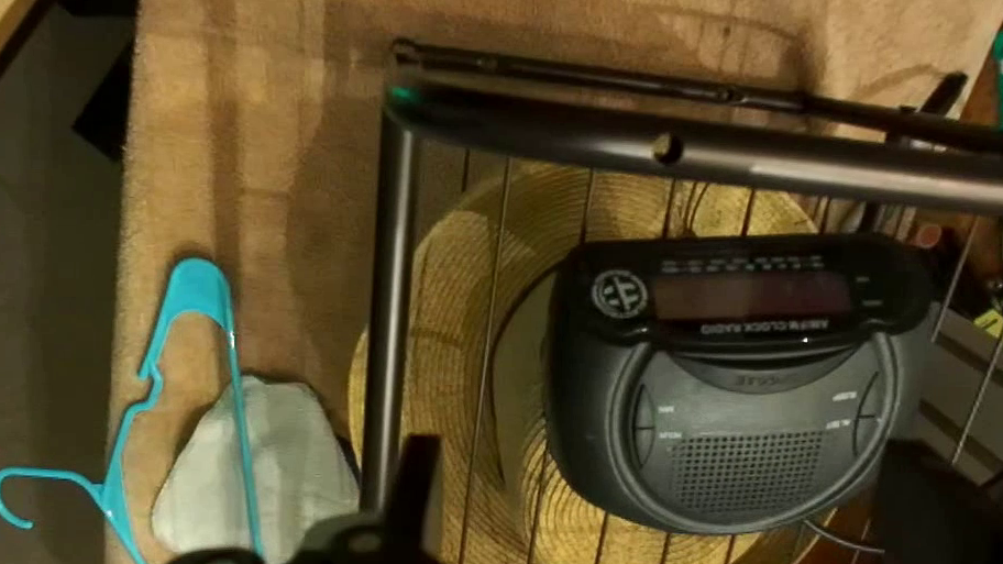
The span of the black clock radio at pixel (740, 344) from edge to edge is 13 cm.
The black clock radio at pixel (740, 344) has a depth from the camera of 27 cm.
